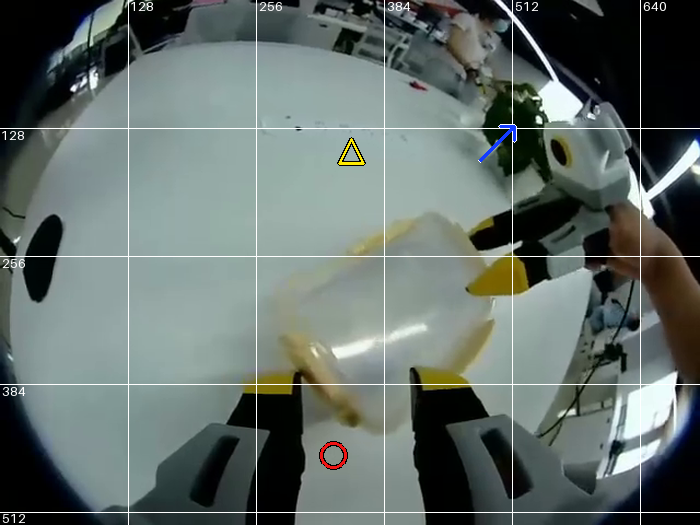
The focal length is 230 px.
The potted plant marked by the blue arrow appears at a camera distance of 16 inches.
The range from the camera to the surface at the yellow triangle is 12 inches.
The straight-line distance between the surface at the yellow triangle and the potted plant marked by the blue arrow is 18 inches.
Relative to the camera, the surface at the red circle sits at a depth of 6 inches.
